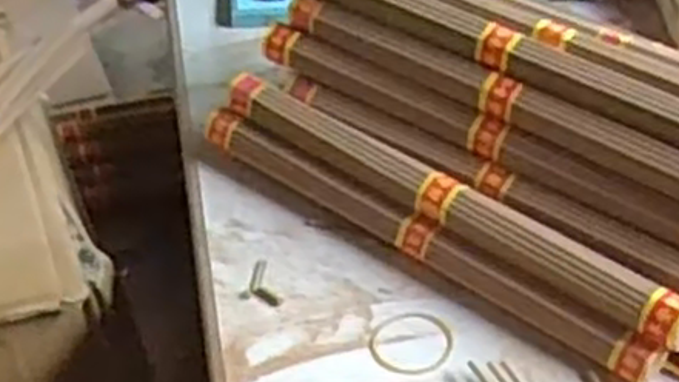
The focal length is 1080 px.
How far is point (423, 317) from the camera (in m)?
0.586
